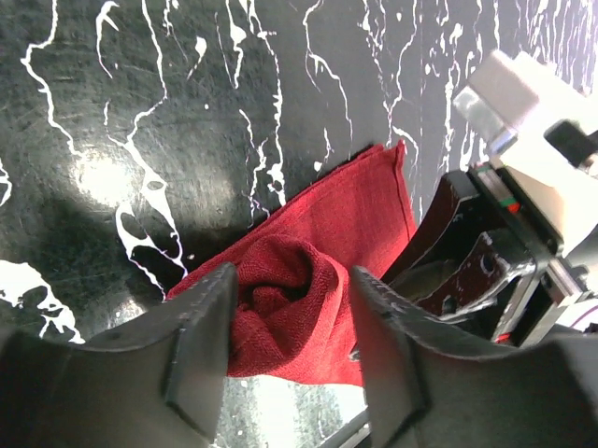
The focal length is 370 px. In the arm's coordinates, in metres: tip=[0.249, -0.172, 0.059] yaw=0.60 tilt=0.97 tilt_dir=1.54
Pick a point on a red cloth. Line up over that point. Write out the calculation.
Red cloth: pixel (291, 331)
Going straight down, the gripper lands at: (234, 255)
Error right in the image: about 0.004 m
Error up in the image: about -0.028 m
Image right, in the arm's axes = (cos(yaw), sin(yaw)) = (cos(0.60), sin(0.60)) = (0.825, 0.565)
Image up, in the arm's axes = (-sin(yaw), cos(yaw)) = (-0.565, 0.825)
Move = error right * image right + error up * image up = 0.004 * (0.825, 0.565) + (-0.028) * (-0.565, 0.825) = (0.019, -0.021) m
New position = tip + move = (0.249, -0.172) + (0.019, -0.021) = (0.268, -0.193) m
Length of the move = sqrt(0.019^2 + (-0.021)^2) = 0.028 m
Lined up before the move (within 0.02 m)? 0.028 >= 0.02, so no
